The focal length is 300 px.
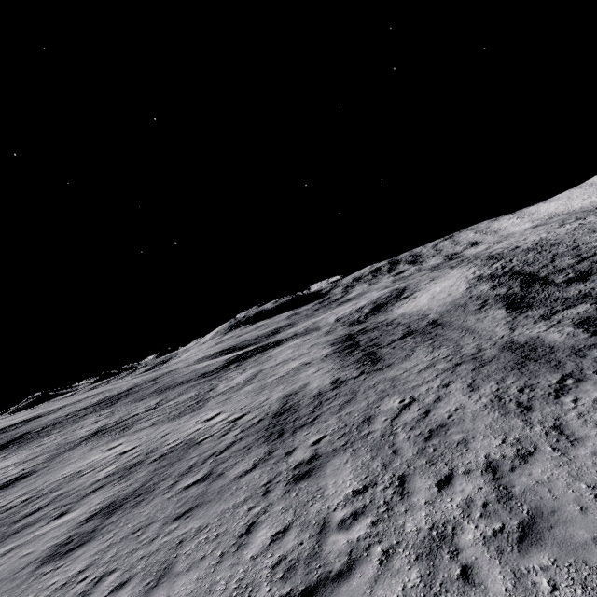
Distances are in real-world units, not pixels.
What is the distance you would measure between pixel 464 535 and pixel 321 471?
14.9ft

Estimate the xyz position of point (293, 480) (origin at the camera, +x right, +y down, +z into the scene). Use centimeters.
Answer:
(-16, 568, 930)

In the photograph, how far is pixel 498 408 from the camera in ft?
31.0

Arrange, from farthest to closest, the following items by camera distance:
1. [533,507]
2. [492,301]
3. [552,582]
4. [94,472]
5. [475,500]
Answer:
[492,301], [94,472], [475,500], [533,507], [552,582]

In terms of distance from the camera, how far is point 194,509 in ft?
31.5

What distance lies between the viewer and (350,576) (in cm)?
550

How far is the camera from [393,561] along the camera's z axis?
217 inches

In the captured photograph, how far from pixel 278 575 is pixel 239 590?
829 mm

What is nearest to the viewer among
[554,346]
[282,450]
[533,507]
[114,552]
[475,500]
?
[533,507]

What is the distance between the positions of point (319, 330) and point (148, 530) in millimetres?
39371

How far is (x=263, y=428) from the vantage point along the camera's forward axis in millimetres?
14734

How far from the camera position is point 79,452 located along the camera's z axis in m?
22.8

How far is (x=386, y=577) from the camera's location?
17.2 ft

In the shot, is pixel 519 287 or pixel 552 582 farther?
pixel 519 287

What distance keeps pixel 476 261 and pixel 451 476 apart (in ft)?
171

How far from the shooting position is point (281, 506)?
8.23 metres

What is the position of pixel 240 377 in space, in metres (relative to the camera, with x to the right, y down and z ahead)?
(-5.86, 7.92, 29.98)

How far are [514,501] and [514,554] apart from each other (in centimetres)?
124

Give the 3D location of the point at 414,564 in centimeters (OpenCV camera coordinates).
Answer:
(207, 474, 531)

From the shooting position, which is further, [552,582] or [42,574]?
[42,574]

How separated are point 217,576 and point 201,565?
0.75 metres

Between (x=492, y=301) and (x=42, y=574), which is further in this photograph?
(x=492, y=301)

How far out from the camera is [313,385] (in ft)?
61.8
